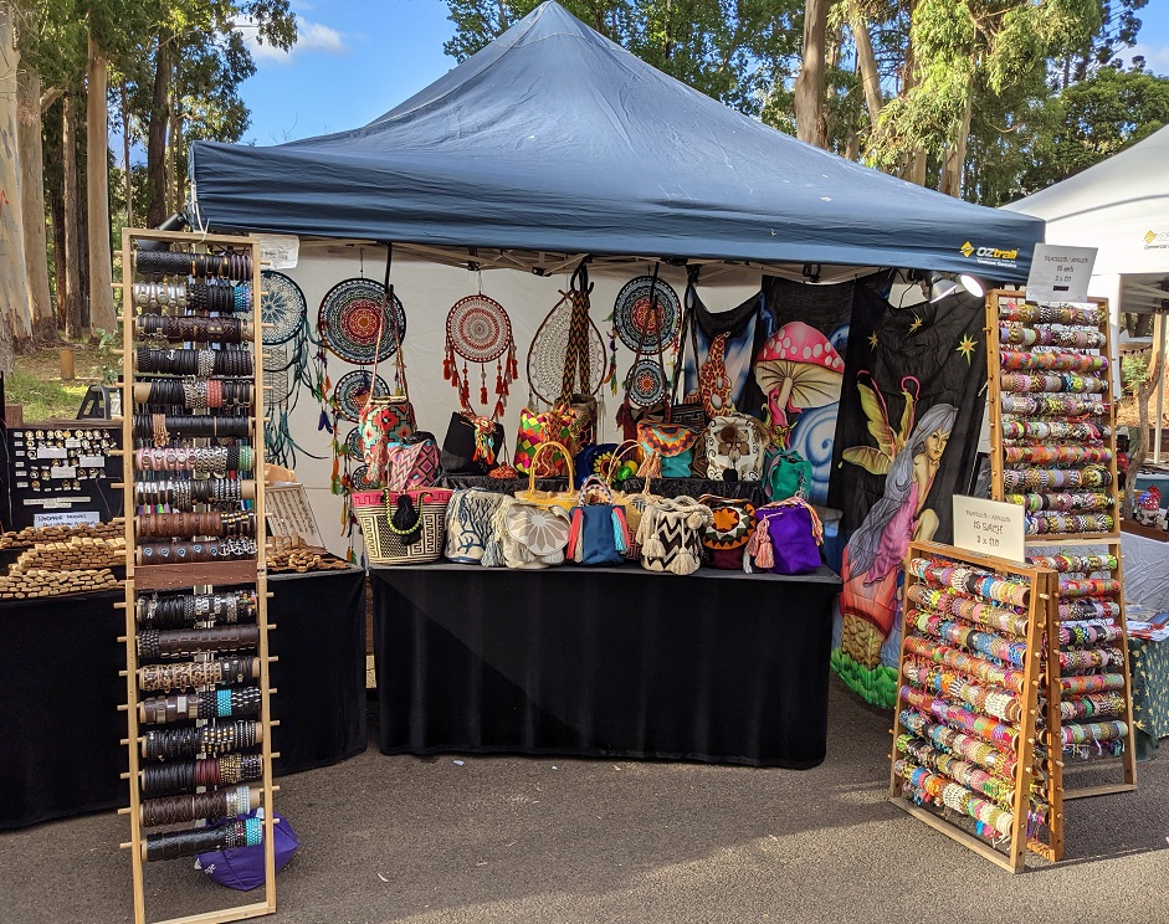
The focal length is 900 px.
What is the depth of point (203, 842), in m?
2.357
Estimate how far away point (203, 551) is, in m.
2.379
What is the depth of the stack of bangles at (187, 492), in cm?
235.7
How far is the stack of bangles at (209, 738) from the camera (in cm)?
236.5
